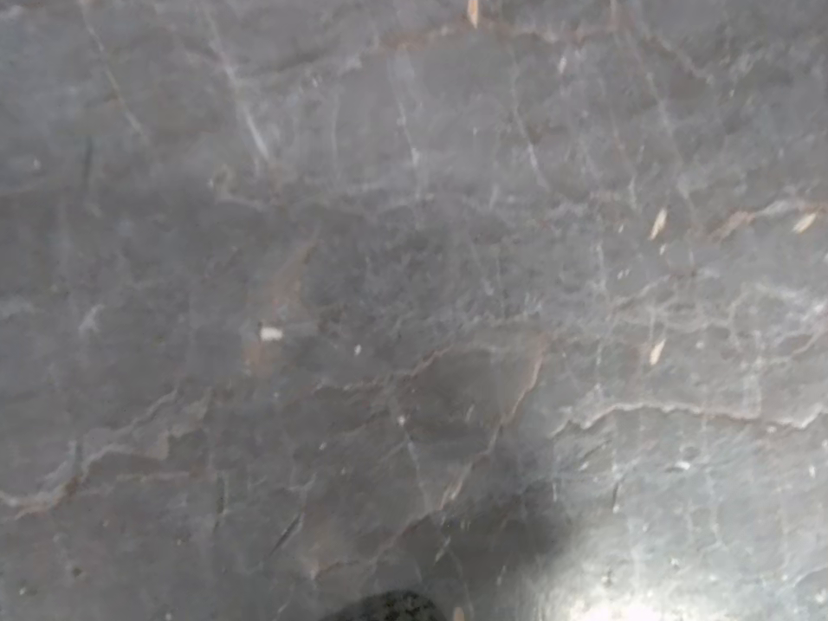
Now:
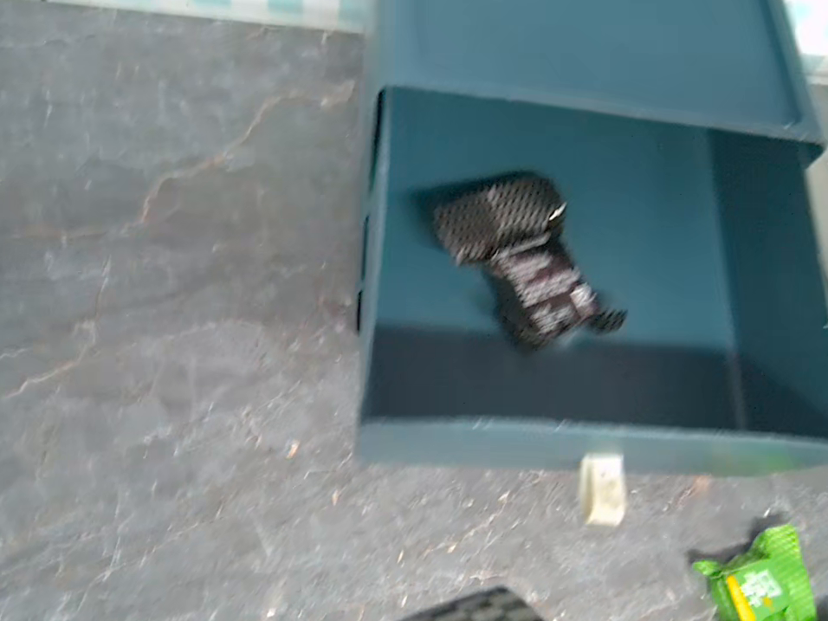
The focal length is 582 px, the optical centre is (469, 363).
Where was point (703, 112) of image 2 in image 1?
out of view
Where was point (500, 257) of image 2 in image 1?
out of view
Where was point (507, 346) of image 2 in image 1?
out of view
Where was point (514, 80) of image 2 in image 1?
out of view
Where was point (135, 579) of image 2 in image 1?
out of view
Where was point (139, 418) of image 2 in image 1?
out of view
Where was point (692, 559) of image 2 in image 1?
out of view
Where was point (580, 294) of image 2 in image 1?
out of view
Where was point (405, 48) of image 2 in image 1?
out of view
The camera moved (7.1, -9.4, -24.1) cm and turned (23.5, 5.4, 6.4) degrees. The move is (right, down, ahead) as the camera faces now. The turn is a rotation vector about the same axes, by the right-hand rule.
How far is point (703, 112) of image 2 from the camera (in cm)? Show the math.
Match in image 1: out of view, so can't triangulate
Depth by eye ≈ 23.2 cm
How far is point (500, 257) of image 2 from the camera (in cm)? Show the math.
Match in image 1: out of view, so can't triangulate
Depth by eye ≈ 24.8 cm
